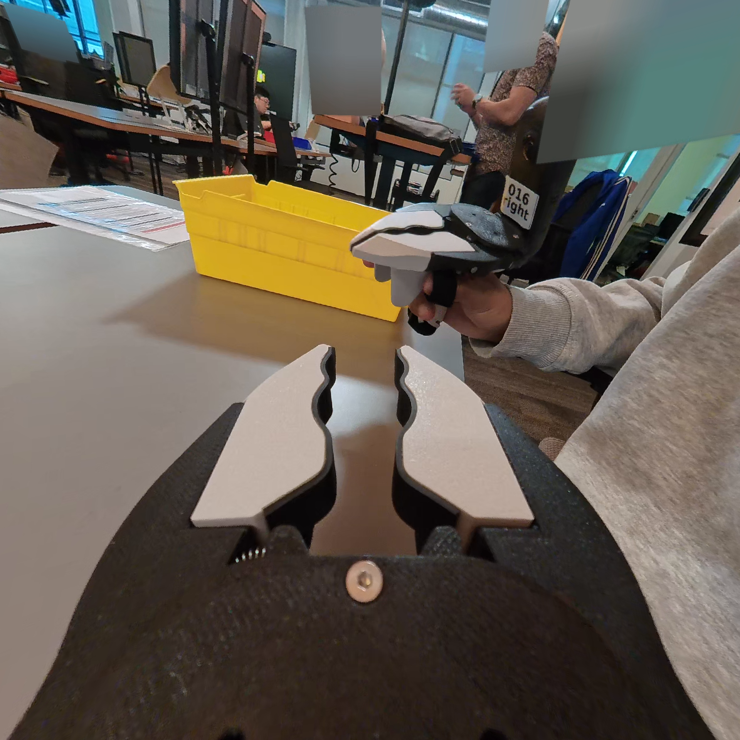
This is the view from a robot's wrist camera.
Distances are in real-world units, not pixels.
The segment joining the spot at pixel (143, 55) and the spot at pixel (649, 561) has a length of 400.7cm.
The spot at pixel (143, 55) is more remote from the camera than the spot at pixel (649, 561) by 232.0cm.
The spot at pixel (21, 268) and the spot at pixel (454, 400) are 47.0cm apart.
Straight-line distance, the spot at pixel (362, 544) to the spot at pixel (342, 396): 12.5cm.
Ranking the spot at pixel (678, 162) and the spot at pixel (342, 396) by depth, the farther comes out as the spot at pixel (678, 162).
